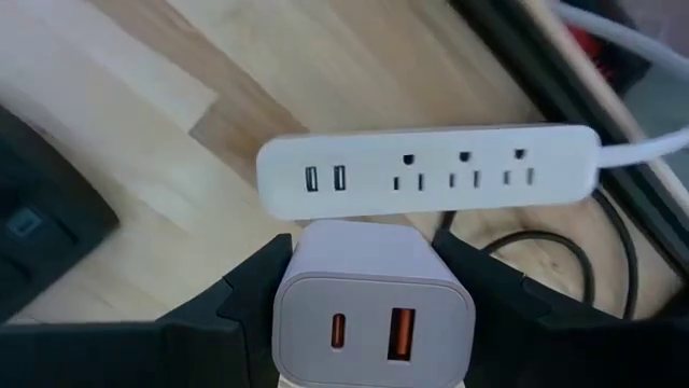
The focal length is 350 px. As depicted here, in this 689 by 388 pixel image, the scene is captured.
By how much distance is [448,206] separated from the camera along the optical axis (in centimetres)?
18.6

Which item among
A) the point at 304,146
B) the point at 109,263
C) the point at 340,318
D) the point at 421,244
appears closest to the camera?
the point at 340,318

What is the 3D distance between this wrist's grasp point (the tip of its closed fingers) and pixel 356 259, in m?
0.033

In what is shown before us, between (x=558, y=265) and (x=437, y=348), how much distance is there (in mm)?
219

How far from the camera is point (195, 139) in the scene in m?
0.195

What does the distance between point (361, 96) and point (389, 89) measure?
17 millimetres

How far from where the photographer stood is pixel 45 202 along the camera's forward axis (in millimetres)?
172

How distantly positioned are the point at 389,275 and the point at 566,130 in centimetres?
16.3

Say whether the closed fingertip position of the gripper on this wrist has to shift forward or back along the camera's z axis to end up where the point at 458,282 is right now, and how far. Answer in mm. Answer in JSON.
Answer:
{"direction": "back", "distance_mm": 37}

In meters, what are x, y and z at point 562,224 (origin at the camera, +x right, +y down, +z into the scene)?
(0.150, 0.022, 0.237)

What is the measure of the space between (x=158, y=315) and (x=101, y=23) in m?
0.168

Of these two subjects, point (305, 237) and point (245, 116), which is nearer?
point (305, 237)

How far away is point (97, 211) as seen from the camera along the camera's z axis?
18.1cm

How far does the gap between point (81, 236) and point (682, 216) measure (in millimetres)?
364

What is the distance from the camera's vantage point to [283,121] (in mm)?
198

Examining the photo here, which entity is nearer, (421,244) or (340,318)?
(340,318)

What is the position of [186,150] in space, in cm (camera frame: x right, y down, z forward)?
(-8.7, -2.4, 19.5)

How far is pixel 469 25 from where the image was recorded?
198mm

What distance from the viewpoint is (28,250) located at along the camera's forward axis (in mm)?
177

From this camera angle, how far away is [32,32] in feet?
0.565

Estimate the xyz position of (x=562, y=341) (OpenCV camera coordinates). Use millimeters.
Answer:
(33, 22, 52)

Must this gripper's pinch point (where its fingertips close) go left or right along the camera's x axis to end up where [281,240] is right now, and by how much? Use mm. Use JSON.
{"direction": "left", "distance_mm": 28}

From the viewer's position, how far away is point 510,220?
231 millimetres

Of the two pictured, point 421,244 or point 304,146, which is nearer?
point 421,244

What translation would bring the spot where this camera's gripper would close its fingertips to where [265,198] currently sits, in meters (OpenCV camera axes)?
(-0.049, -0.015, 0.067)

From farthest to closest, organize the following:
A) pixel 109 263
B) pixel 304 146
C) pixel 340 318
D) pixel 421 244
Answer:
1. pixel 109 263
2. pixel 304 146
3. pixel 421 244
4. pixel 340 318

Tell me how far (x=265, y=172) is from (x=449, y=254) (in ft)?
0.357
